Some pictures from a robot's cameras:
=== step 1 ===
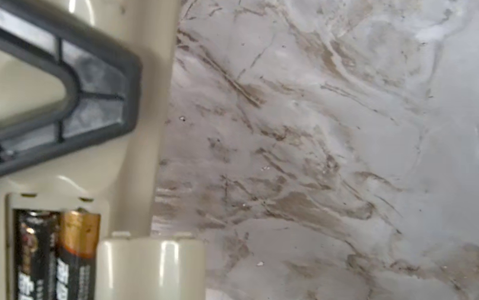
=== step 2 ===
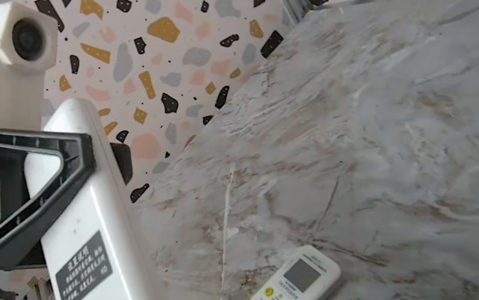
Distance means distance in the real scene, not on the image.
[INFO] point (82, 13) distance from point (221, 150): 0.329 meters.
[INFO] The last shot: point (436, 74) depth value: 0.523 meters.
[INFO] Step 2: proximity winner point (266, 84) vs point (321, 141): Point (321, 141).
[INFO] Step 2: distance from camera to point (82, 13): 0.675 meters.
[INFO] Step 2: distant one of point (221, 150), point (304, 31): Point (304, 31).
